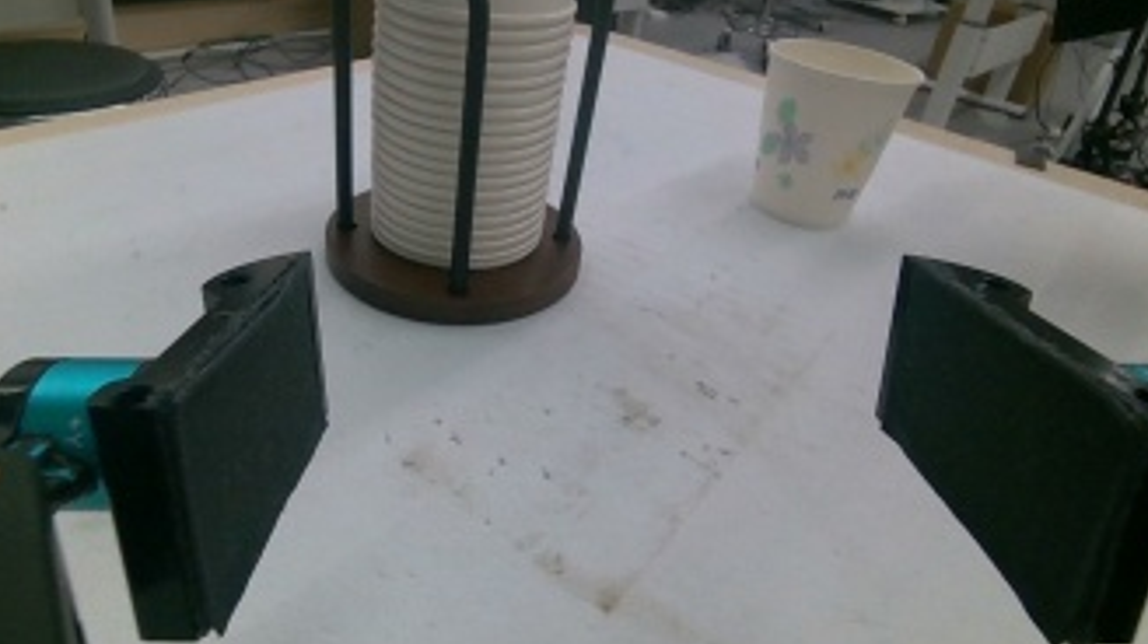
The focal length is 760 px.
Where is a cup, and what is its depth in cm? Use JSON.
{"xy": [841, 89], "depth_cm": 35.2}
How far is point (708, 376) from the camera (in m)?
0.278
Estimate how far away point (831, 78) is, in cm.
35.1
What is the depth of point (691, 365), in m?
0.282
